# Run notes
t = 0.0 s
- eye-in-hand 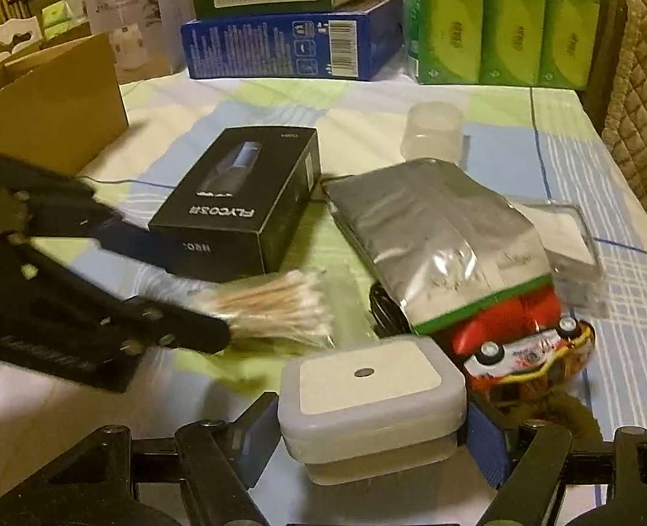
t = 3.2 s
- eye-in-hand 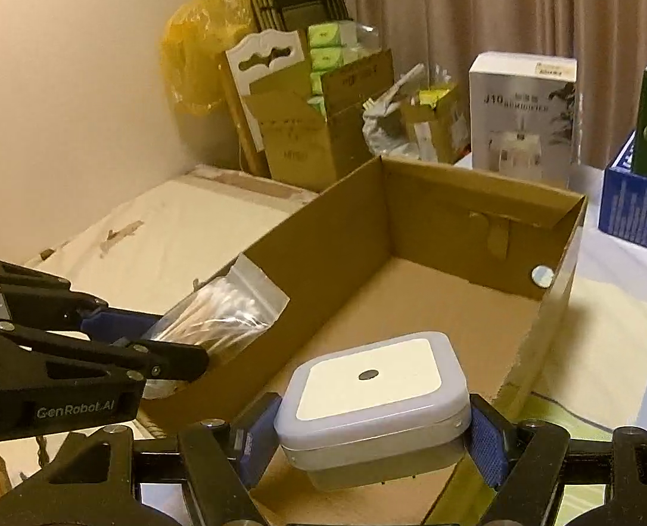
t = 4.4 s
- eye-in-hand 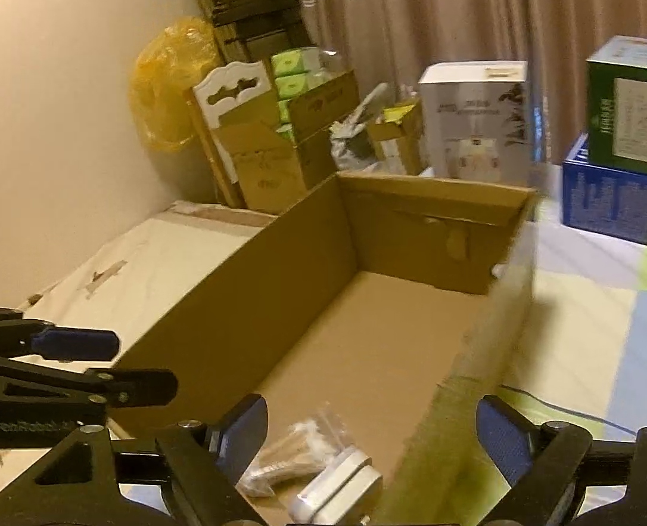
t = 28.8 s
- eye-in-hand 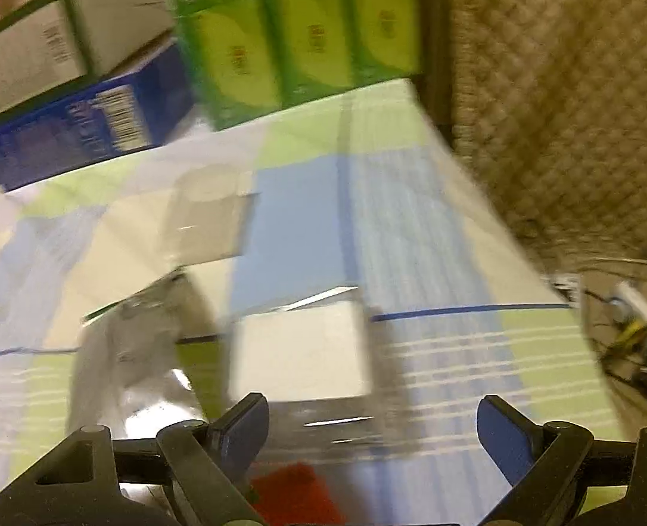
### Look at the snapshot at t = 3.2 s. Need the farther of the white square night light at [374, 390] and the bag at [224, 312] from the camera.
The bag

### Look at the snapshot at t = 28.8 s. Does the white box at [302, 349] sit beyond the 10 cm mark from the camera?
Yep

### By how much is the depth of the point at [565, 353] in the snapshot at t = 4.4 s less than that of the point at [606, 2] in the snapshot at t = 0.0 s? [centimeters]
10.2 cm

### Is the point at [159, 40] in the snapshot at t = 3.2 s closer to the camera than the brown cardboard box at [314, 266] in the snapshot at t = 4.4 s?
Nope

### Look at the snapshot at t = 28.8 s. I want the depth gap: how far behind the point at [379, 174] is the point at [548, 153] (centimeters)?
21.8 cm

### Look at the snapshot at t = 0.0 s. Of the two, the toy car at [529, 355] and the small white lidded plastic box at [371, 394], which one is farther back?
The toy car

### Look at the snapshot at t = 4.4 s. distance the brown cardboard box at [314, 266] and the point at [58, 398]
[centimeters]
33.6 cm

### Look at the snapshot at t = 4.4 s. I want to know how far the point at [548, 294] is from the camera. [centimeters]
41.5 cm

